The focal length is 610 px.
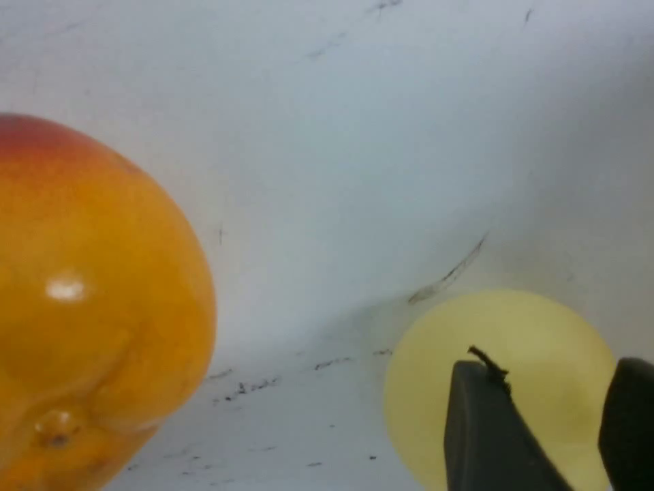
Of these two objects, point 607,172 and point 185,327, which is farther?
point 607,172

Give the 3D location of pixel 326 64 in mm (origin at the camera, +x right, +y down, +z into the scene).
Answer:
(0, -46, 156)

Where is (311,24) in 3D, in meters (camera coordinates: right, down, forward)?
(-0.004, -0.055, 0.155)

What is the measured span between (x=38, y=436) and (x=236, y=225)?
0.234 ft

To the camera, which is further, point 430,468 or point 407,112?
point 407,112

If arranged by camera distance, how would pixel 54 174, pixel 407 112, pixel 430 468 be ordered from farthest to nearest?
pixel 407 112, pixel 430 468, pixel 54 174

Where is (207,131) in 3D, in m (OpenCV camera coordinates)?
(-0.031, -0.029, 0.158)

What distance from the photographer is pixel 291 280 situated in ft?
0.532

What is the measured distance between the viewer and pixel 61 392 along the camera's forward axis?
105 millimetres

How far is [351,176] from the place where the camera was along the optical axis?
15.9 cm

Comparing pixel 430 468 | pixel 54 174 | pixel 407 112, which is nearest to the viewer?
pixel 54 174

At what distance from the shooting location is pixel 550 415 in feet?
0.414

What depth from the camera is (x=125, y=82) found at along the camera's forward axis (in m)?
0.158

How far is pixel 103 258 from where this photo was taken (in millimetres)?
106

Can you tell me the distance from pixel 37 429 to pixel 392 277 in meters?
0.090

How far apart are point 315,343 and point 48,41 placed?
104mm

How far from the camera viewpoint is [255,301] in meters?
0.163

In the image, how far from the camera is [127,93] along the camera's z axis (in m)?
0.158

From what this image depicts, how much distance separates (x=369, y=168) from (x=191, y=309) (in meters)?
0.062

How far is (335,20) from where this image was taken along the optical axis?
15.5cm

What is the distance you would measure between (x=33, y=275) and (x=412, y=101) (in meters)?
0.099

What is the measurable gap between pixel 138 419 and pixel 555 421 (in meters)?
0.083
